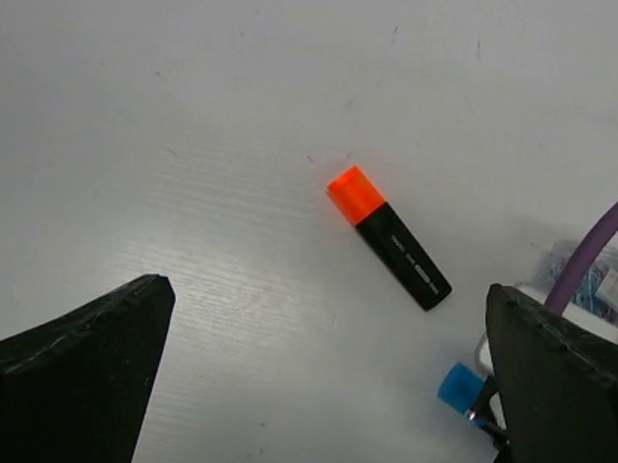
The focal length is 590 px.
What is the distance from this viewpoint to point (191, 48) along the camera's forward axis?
40.4 centimetres

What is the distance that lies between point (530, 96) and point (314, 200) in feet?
0.592

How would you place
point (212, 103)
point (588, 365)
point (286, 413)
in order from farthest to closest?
point (212, 103), point (286, 413), point (588, 365)

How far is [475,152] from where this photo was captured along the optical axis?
406 mm

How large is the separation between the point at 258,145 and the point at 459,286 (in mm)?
164

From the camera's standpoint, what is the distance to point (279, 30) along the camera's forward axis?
412mm

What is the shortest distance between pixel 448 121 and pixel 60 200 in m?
0.263

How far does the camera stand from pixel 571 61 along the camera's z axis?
429mm

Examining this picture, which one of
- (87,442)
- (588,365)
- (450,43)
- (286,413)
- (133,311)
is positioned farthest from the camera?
(450,43)

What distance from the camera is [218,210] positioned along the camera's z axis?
38.1cm

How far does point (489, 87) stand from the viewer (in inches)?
16.45

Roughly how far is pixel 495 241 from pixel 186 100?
0.229 meters

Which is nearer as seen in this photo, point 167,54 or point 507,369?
point 507,369

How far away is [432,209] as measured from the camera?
0.394 meters

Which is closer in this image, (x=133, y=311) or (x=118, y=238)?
(x=133, y=311)

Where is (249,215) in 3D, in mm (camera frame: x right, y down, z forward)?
(-38, -11, 382)

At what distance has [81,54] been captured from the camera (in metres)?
0.396

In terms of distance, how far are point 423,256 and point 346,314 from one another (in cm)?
6.2

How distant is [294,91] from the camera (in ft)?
1.323

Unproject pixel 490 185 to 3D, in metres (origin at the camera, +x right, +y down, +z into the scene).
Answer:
(0.127, -0.032, 0.402)

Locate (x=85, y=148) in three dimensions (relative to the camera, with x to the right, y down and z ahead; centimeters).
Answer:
(-14.2, -5.3, 38.3)

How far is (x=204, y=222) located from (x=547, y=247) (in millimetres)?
233

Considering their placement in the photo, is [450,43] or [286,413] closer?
[286,413]
